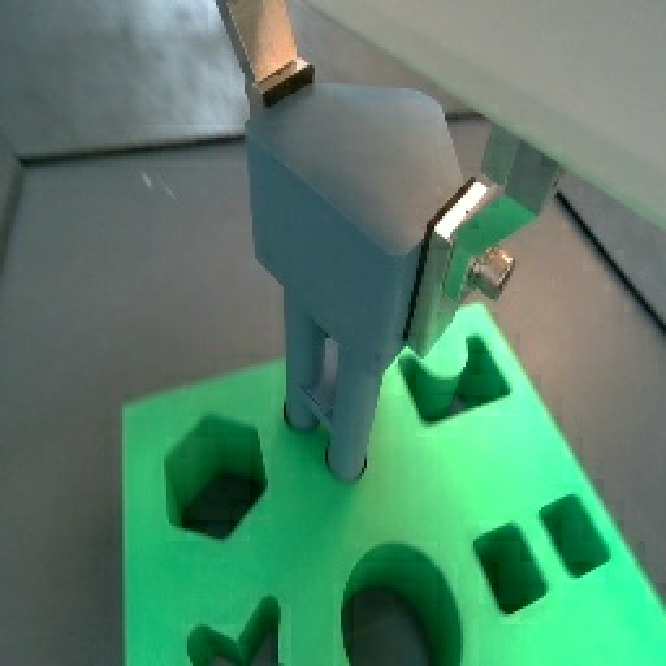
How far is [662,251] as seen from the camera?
14.70 inches

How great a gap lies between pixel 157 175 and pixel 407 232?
1.167 feet

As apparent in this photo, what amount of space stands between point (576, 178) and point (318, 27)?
11.99 inches

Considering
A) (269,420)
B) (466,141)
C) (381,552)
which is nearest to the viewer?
(381,552)

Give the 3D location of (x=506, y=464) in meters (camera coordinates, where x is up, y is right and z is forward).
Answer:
(-0.051, 0.096, 0.214)

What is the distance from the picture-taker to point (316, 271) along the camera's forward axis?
0.139 metres

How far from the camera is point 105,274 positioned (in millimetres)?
332

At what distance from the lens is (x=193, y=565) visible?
180mm

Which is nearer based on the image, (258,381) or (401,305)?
(401,305)

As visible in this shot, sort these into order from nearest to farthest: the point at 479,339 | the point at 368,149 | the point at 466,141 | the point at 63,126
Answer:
the point at 368,149
the point at 479,339
the point at 63,126
the point at 466,141

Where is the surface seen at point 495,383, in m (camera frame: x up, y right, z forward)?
(-0.022, 0.106, 0.253)

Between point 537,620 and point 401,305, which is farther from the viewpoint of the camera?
point 537,620

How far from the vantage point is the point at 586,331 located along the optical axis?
333mm

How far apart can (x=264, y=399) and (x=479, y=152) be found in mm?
367

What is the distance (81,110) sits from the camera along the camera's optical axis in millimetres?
392

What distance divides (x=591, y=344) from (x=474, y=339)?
136 millimetres

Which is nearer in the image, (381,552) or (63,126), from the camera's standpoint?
(381,552)

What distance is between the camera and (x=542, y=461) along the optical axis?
21.6cm

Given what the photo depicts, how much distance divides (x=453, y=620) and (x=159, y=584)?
5.12 inches

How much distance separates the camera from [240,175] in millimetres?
411

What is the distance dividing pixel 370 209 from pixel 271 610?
0.461 feet

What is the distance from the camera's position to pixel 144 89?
0.401m

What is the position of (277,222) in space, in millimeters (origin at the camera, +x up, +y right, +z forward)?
(29, -16, 138)
